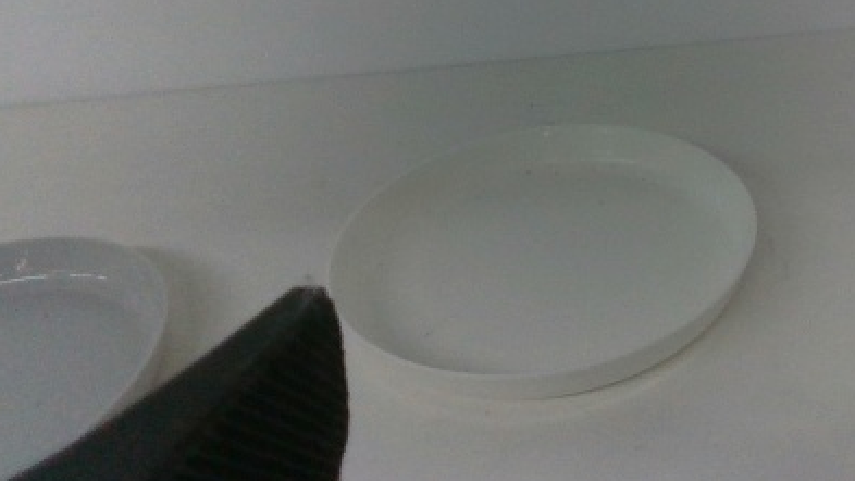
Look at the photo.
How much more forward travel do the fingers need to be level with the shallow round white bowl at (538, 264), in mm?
Around 288 mm to go.
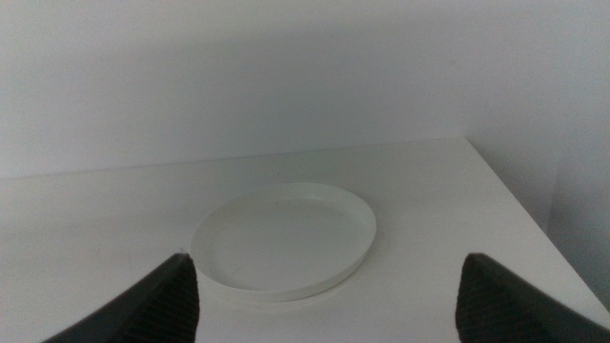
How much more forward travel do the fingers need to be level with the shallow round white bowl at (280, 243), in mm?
Around 289 mm to go.
